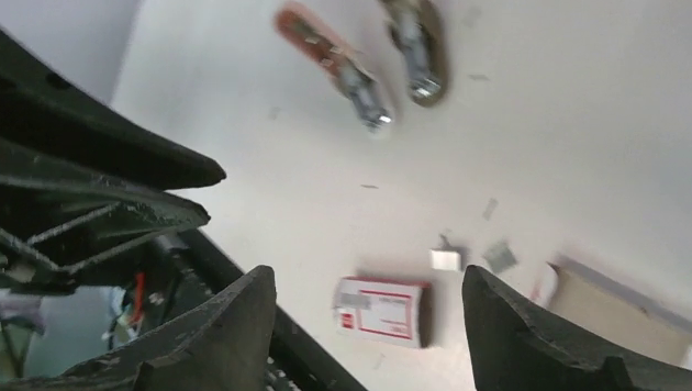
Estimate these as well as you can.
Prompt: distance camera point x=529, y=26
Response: 26.6 cm

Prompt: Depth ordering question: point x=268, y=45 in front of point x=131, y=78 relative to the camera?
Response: Yes

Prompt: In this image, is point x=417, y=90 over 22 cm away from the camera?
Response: Yes

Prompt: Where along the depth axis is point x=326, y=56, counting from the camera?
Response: 33.6 cm

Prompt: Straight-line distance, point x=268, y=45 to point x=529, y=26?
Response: 25.8 cm

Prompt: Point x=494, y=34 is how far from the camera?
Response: 28.2 cm

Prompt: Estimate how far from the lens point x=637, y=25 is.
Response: 22.5 cm

